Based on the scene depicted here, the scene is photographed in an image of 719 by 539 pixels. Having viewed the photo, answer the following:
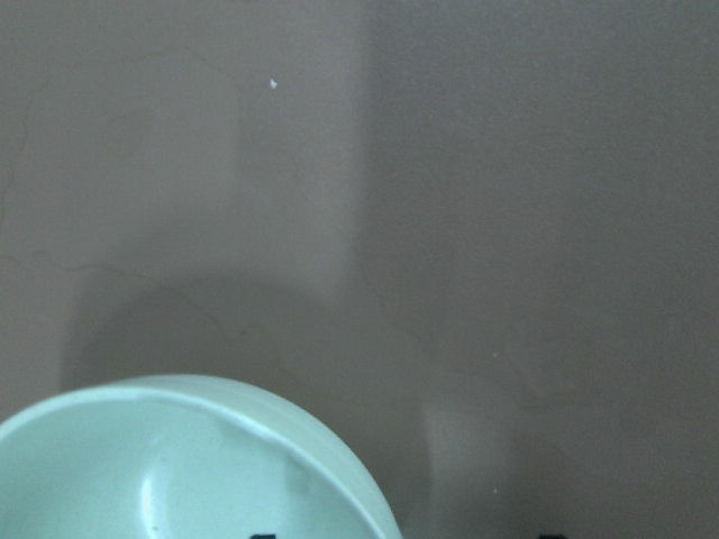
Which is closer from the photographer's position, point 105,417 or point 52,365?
point 105,417

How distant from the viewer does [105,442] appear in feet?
0.53

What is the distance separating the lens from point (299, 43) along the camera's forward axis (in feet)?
0.54

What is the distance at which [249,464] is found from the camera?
0.18 meters

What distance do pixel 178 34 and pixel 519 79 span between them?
110 millimetres

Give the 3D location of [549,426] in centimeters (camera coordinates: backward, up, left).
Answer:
(-16.4, -5.0, -6.0)

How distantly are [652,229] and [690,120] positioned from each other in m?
0.03

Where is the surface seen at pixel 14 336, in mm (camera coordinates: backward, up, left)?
(-192, -25, 128)

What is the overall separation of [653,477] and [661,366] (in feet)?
0.12

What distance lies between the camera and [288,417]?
0.14m

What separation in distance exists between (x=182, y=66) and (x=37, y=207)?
0.240ft

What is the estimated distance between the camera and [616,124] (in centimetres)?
15.2

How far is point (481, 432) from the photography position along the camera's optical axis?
6.62 inches

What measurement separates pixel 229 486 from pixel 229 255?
0.08m

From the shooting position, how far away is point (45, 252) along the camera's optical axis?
18.6 centimetres

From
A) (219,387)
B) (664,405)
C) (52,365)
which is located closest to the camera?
(219,387)

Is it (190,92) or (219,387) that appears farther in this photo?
(190,92)

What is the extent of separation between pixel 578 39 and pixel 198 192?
0.13 m

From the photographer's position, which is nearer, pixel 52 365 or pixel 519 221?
pixel 519 221

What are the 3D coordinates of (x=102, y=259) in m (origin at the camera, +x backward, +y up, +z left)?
(-0.182, 0.003, 0.090)

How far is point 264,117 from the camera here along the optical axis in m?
0.17

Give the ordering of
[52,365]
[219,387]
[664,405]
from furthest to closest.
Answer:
[52,365] → [664,405] → [219,387]

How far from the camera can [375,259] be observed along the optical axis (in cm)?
16.7
